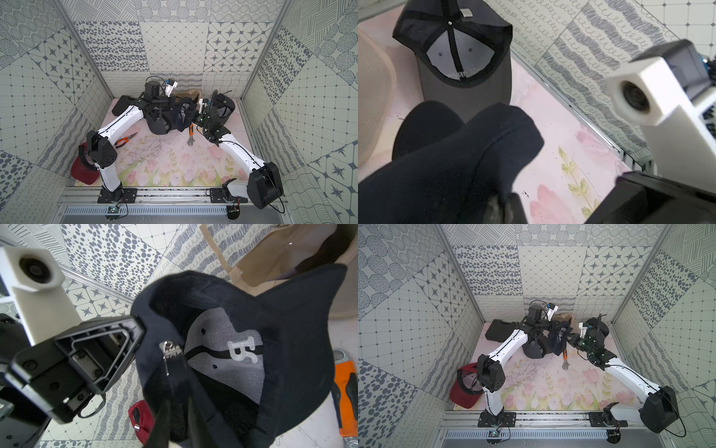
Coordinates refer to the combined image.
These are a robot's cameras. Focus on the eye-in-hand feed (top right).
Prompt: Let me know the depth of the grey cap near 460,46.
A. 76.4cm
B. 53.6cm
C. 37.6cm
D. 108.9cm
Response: B. 53.6cm

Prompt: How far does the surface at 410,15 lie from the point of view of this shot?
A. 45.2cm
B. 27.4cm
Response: A. 45.2cm

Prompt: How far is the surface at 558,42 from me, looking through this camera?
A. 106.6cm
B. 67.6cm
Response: B. 67.6cm

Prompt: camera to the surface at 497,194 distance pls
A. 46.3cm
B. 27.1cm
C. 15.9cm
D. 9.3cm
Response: D. 9.3cm

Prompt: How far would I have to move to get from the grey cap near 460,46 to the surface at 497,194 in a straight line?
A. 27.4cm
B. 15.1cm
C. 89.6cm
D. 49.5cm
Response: D. 49.5cm

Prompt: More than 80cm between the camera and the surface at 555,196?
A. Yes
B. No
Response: B. No

